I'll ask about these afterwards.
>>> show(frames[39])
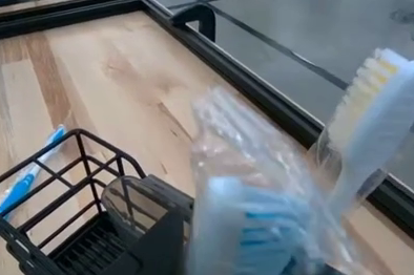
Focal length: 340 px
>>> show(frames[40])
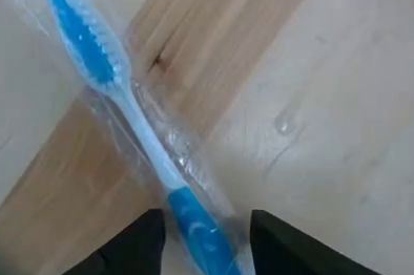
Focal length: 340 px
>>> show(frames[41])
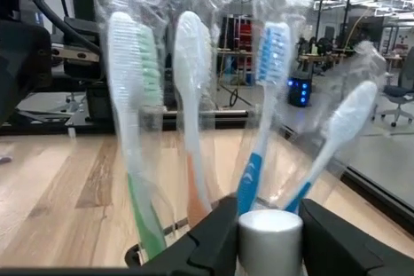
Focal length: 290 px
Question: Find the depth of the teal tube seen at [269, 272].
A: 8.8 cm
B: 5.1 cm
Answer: A

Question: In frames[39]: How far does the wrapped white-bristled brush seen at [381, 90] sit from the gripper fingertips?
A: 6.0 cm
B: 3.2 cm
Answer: A

